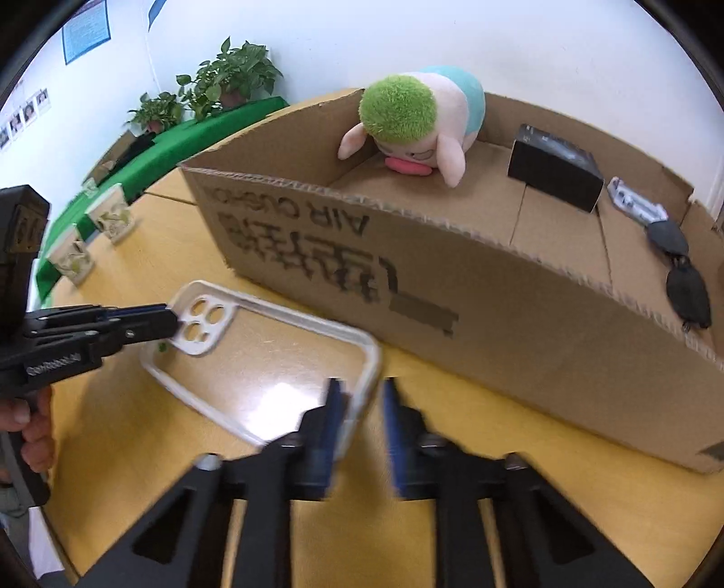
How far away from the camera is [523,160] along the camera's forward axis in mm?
204

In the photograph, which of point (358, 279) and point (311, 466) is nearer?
point (311, 466)

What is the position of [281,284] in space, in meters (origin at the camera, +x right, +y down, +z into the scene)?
(-0.045, -0.017, 0.153)

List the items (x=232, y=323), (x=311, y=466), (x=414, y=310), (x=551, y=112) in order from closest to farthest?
1. (x=311, y=466)
2. (x=414, y=310)
3. (x=232, y=323)
4. (x=551, y=112)

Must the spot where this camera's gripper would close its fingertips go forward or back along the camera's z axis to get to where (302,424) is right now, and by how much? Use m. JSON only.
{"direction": "back", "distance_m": 0.040}

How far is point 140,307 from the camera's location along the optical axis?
139 mm

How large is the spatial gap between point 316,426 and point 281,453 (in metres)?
0.018

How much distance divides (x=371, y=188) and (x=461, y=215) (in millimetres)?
81

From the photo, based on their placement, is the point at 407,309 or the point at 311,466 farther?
the point at 407,309

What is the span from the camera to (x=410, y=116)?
15.9 centimetres

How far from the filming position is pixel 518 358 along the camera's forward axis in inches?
3.41

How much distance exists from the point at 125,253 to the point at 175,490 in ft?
1.103

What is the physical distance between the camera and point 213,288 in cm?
17.2

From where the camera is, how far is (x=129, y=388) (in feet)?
0.448

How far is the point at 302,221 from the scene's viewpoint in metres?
0.093

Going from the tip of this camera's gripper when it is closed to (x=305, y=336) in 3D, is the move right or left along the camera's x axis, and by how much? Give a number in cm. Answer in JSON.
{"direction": "left", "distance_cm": 3.1}

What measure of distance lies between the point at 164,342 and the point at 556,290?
209 mm

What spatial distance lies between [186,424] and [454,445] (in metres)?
0.134

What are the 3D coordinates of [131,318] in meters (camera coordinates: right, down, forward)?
(-0.135, 0.002, 0.123)

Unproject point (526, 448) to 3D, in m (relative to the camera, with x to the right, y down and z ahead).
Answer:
(0.075, 0.061, 0.100)

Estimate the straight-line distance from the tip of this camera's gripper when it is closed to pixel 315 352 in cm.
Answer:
3.2

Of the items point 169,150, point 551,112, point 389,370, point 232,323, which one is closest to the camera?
point 389,370

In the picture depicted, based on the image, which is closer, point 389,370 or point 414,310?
point 414,310

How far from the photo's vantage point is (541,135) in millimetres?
211

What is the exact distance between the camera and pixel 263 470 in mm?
63

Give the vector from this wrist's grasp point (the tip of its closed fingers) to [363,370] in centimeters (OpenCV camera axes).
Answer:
(0.0, -1.0, 0.2)

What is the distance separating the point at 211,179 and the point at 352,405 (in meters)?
0.122
